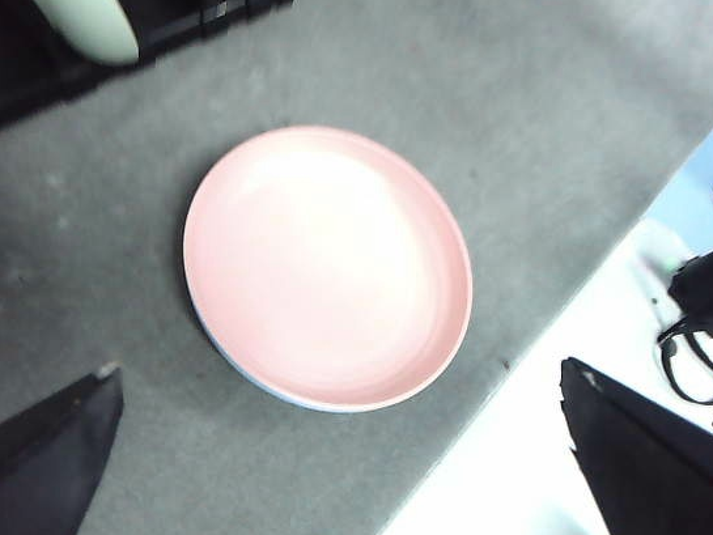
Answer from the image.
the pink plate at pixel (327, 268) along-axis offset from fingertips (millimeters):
282
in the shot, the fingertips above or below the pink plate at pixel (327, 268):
below
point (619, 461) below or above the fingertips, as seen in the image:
below
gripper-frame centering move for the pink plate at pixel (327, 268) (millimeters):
left by 11, then down by 98
